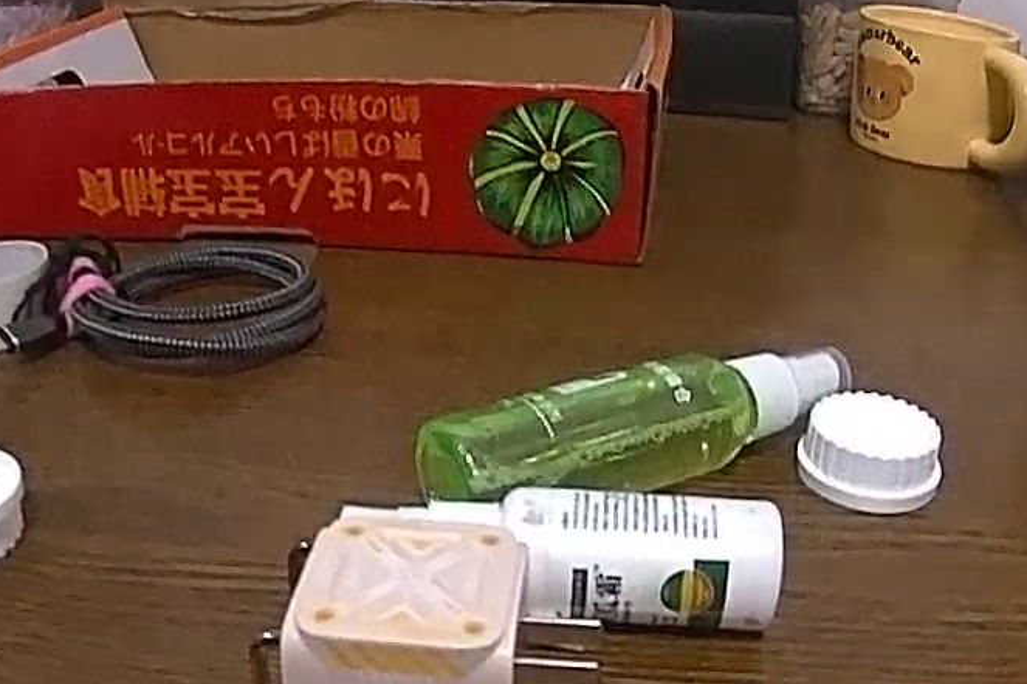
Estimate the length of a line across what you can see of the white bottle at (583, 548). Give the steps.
Physical span ≈ 2.7 cm
Edge pixels: (579, 620), (587, 492)
Span in the image = √((587 − 579)² + (620 − 492)²) = 128 px
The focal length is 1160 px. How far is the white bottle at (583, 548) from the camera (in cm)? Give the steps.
Distance from the camera = focal length × physical span / span in the image = 1160 × 2.7 / 128 = 24.5 cm
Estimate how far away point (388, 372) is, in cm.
36.4
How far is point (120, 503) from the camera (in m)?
0.30
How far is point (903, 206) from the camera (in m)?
0.51
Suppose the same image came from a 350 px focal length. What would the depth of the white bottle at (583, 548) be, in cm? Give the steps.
Distance from the camera = focal length × physical span / span in the image = 350 × 2.7 / 128 = 7.4 cm
